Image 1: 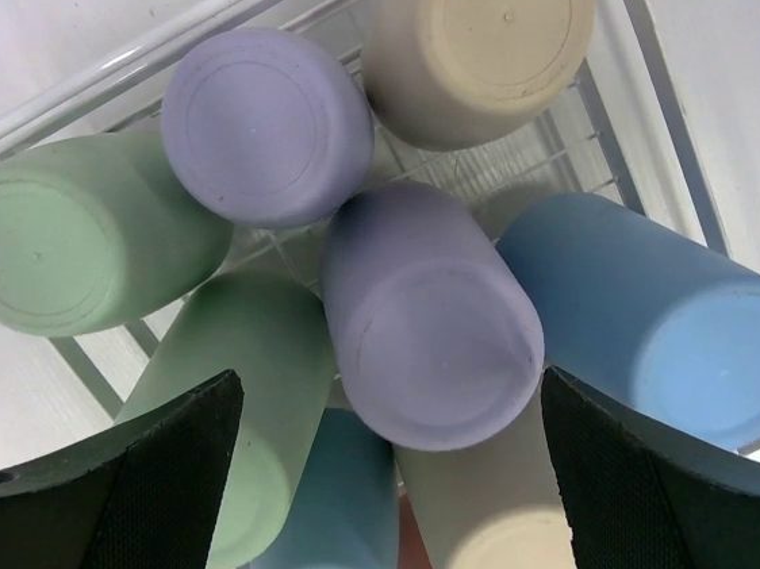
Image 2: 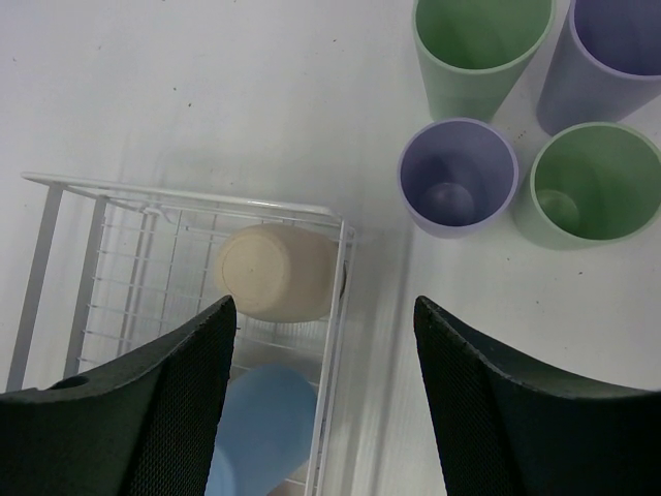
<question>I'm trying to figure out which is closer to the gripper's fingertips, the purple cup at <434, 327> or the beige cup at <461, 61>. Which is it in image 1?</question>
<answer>the purple cup</answer>
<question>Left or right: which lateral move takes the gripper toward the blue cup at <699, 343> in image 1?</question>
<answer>right</answer>
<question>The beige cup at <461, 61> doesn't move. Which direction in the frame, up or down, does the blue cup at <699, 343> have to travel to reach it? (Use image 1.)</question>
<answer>up</answer>
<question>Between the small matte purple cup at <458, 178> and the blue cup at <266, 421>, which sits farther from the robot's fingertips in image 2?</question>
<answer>the small matte purple cup</answer>
